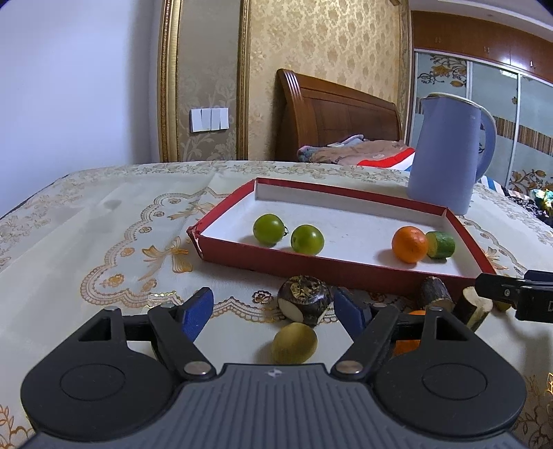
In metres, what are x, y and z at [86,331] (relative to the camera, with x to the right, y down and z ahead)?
(-0.066, 0.036, 0.069)

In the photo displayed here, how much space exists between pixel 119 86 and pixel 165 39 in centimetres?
23.0

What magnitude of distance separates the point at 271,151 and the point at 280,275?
1127 mm

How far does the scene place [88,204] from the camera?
381 mm

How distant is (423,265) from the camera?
0.262 m

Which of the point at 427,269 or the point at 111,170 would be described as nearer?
the point at 427,269

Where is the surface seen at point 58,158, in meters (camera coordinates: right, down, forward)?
(-0.716, -0.237, 0.615)

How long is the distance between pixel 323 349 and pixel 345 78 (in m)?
1.887

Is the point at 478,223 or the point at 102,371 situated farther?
the point at 478,223

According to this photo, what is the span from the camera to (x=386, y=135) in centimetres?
207.0

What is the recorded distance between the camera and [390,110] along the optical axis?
2.132 m

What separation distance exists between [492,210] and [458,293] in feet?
1.465

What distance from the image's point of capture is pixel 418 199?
1.512 feet

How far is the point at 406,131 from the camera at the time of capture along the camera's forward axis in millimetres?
2833

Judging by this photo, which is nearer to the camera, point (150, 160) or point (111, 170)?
point (111, 170)

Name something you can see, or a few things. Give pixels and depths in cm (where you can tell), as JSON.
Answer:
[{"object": "dark water chestnut", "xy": [304, 299]}, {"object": "red tray", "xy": [262, 254], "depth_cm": 22.8}, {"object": "yellow-green fruit", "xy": [294, 342], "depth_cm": 15.2}, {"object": "embroidered cloth", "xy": [121, 221], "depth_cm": 32.8}, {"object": "blue kettle", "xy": [446, 152], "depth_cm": 39.3}]

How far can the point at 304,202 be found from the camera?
1.300 feet

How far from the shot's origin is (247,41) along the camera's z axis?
34.51 inches
